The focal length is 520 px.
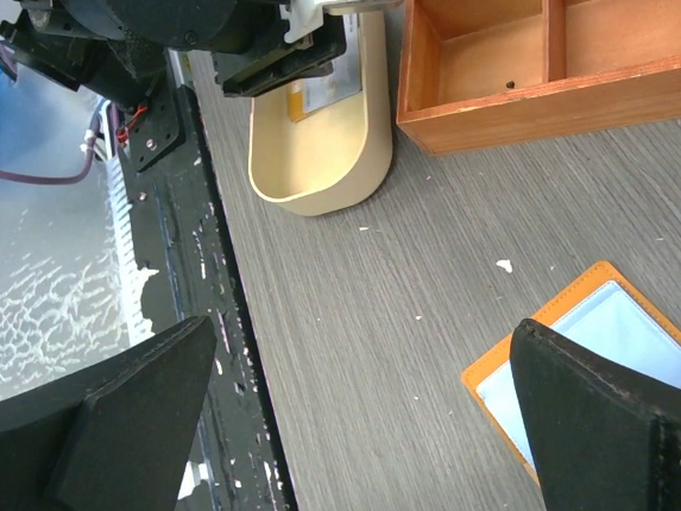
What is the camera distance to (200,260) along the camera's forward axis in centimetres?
45.1

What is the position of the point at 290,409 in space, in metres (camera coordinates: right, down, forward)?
(-0.034, 0.108, 0.359)

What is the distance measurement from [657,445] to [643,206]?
0.23m

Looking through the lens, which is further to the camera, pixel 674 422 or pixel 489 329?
pixel 489 329

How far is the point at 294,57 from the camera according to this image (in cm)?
30.5

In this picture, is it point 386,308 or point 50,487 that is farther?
point 386,308

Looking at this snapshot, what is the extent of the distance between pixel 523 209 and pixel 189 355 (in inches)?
9.13

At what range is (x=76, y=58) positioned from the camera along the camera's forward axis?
18.55 inches

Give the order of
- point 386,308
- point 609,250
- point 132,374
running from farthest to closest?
point 386,308, point 609,250, point 132,374

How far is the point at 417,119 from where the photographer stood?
30.4cm

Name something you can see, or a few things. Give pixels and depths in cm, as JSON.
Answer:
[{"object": "orange wallet", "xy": [596, 333], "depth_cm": 25.5}]

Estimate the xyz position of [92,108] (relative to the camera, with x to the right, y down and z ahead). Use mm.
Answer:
(-294, -174, 628)

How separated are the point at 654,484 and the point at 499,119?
0.824 feet

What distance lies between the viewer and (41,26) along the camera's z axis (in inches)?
9.49

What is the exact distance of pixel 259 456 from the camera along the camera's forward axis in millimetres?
363

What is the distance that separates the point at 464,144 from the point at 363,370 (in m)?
0.16

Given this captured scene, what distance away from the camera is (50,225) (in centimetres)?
60.9

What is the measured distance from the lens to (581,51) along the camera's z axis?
30.5 centimetres
